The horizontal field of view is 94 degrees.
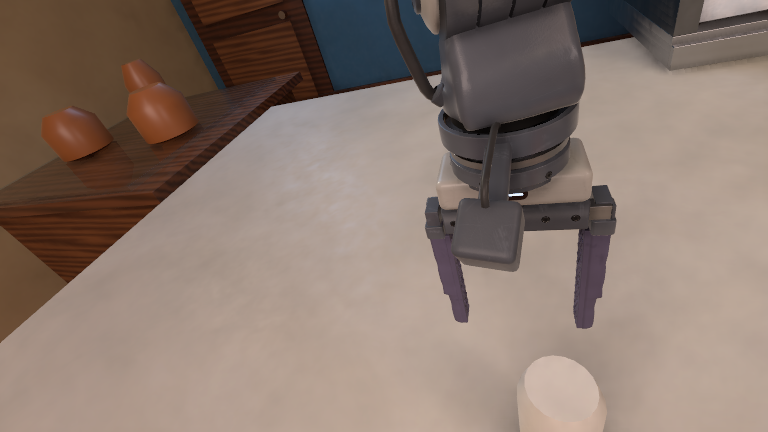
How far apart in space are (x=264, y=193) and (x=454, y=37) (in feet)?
3.06

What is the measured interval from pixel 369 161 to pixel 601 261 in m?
0.81

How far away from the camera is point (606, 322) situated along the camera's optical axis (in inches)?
18.24

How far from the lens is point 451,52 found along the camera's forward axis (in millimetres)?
153

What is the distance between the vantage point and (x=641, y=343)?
432 mm

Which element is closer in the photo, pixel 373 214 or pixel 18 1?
pixel 373 214

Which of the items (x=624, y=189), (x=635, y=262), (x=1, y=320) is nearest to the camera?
(x=635, y=262)

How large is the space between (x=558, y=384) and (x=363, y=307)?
342 mm

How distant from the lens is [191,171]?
4.393 ft

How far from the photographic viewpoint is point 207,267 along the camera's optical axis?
31.41 inches

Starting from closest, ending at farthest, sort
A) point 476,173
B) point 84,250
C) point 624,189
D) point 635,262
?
point 476,173 → point 635,262 → point 624,189 → point 84,250

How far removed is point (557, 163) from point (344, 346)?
0.45 meters

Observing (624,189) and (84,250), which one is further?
(84,250)

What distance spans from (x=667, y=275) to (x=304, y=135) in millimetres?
1108

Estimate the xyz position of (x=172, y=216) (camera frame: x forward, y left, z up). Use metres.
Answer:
(1.050, 0.621, -0.001)

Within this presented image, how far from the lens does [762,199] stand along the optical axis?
549mm

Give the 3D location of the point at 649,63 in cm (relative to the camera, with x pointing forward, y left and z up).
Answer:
(101.3, -75.2, 43.2)

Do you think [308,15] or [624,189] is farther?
[308,15]

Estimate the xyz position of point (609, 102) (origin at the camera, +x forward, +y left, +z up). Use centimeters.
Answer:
(90.1, -56.8, 28.6)

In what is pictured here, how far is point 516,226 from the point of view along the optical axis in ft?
0.42

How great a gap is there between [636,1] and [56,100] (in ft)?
9.36

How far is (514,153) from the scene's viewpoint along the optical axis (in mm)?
166

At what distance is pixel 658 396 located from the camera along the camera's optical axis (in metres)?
0.39
